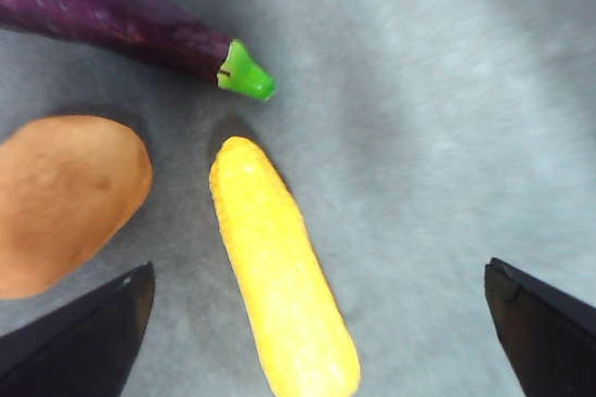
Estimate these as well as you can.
Which side of the potato, left or right in the camera view, faces away from the yellow corn cob?
Left
If you cut the photo vertically between the potato and the yellow corn cob, would the yellow corn cob be on the left-hand piece?
No
If the photo is cropped starting at the upper edge, would the potato be removed before the yellow corn cob?
Yes
